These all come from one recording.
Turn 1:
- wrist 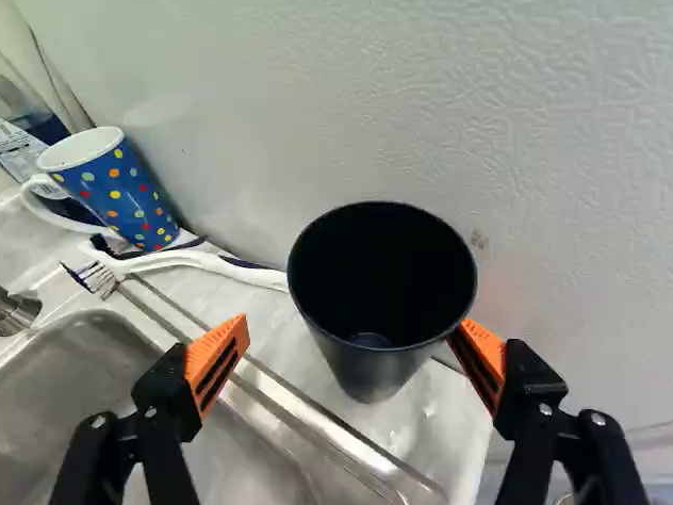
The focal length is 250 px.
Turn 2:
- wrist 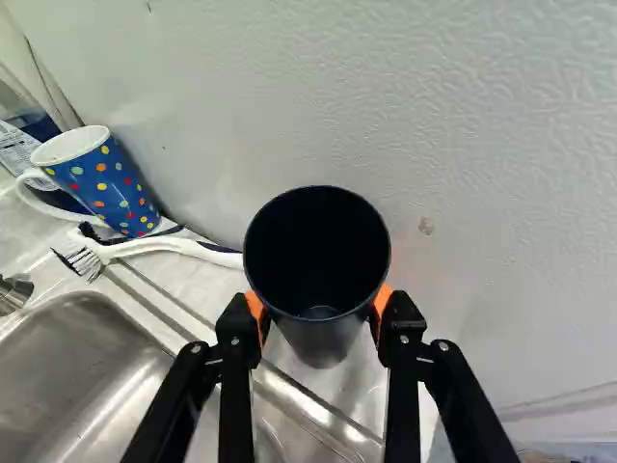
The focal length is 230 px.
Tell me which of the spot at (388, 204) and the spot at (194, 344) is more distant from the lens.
spot at (388, 204)
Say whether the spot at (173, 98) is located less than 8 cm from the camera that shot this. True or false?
False.
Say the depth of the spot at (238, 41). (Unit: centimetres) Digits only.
12.4
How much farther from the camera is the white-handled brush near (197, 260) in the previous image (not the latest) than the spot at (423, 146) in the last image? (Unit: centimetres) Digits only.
21.6
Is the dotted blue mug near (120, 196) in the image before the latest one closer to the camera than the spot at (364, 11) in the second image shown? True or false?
False.
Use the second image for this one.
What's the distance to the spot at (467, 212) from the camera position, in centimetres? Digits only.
12.0
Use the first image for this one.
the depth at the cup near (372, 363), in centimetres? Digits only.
10.8
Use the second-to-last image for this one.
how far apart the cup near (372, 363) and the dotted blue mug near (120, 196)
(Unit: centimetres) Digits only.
34.6
